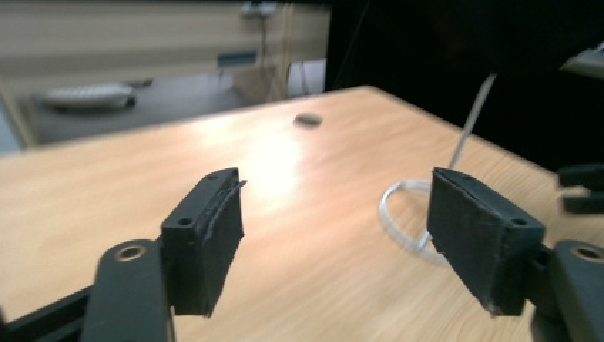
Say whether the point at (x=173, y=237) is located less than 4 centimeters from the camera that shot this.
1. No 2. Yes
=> 1
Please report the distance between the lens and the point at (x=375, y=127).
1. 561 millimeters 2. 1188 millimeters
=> 1
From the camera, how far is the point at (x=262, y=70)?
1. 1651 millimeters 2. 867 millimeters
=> 1
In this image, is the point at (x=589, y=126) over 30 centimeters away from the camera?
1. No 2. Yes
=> 2
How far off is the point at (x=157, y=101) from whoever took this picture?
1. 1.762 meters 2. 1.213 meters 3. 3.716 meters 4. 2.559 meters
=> 1
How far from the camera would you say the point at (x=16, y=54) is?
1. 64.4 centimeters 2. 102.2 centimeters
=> 2
